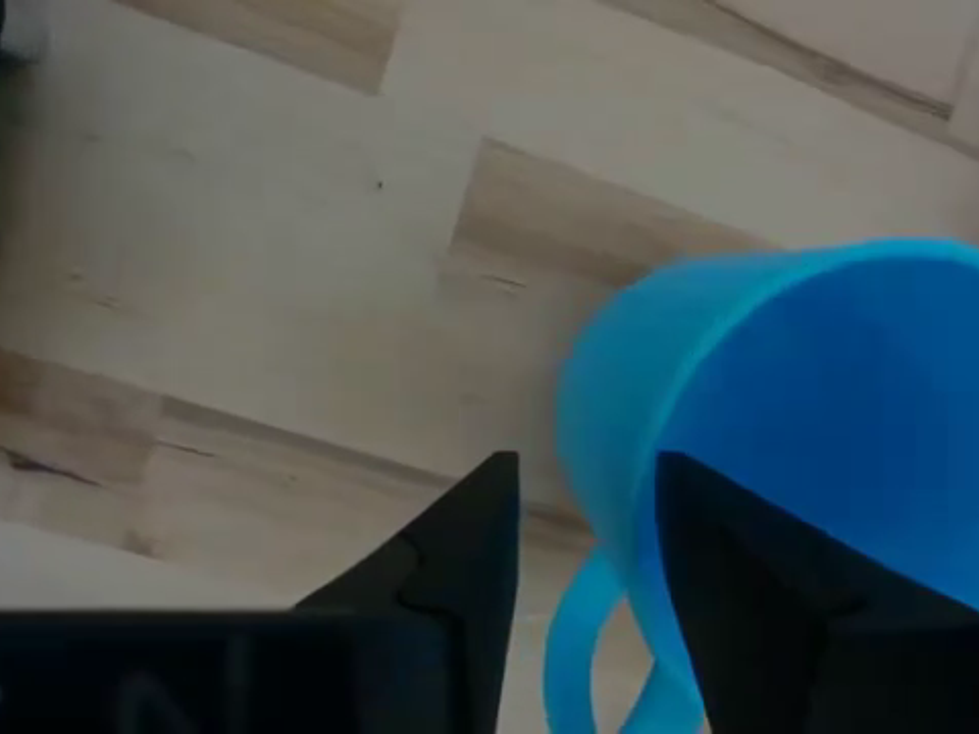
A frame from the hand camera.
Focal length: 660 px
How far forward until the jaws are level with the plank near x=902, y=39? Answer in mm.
~112 mm
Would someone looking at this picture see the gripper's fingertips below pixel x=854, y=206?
yes
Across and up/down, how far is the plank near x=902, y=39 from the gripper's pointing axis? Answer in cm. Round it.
10 cm right, then 8 cm up
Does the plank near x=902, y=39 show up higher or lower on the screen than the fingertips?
higher
